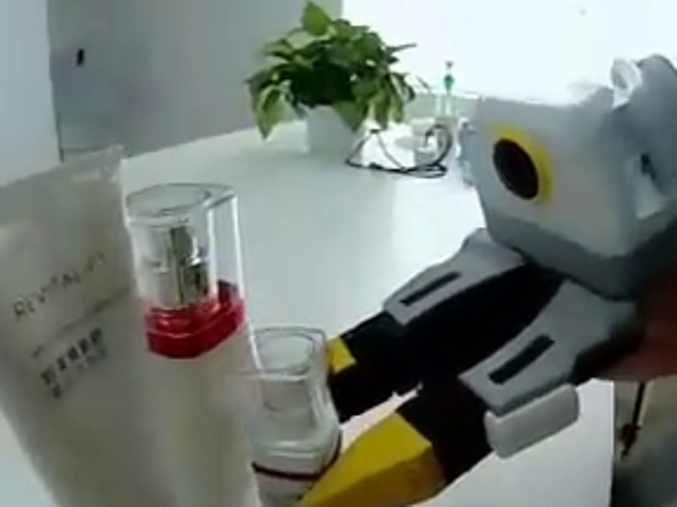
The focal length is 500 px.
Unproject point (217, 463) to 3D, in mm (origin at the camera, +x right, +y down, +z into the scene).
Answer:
(-45, 77, 168)

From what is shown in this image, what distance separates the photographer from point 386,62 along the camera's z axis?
3.727 feet

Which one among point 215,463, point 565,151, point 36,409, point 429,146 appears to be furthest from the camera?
point 429,146

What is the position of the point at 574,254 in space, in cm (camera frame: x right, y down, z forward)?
(8.2, -0.3, 15.9)

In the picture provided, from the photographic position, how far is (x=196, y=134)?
2908 mm

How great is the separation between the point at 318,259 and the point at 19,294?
0.46 metres

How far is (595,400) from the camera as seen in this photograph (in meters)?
0.32

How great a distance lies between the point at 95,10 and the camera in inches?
112.05

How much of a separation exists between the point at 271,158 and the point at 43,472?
110.9 centimetres

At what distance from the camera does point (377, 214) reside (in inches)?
28.59

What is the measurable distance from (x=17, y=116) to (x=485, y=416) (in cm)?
299.8

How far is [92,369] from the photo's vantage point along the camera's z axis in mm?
114

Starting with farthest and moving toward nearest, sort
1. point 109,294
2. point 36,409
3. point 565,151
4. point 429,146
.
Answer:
point 429,146 → point 565,151 → point 109,294 → point 36,409

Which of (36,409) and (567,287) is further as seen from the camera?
(567,287)

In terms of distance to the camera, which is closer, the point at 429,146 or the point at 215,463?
the point at 215,463

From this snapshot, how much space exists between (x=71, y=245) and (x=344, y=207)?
2.174 feet

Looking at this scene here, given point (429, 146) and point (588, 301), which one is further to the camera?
point (429, 146)

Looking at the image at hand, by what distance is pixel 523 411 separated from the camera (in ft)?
0.45

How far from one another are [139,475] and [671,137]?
7.77 inches

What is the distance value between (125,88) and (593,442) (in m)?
3.34

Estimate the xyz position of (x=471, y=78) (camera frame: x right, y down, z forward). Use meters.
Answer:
(0.638, -0.869, 2.253)

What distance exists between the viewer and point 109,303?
12.0 cm

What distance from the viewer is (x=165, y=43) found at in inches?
109.00
